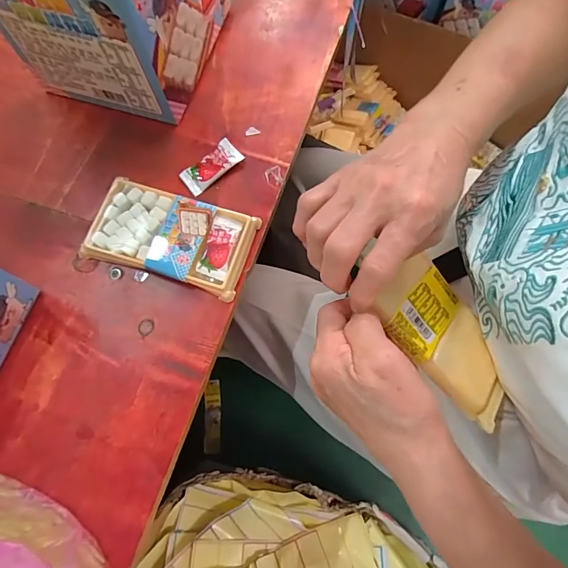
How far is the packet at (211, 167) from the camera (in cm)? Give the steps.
Endpoints: (186, 187), (235, 147)
True size ≈ 5.8 cm
Apparent size = sqrt((235 - 186)^2 + (187 - 147)^2) = 63 px
Focal length ≈ 390 px
Distance from the camera = focal length * true size / apparent size = 390 * 5.8 / 63 = 35.9 cm
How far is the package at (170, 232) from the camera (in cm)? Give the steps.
Endpoints: (96, 214), (247, 260)
True size ≈ 13.5 cm
Apparent size = sqrt((247 - 96)^2 + (260 - 214)^2) = 158 px
Distance from the camera = focal length * true size / apparent size = 390 * 13.5 / 158 = 33.3 cm
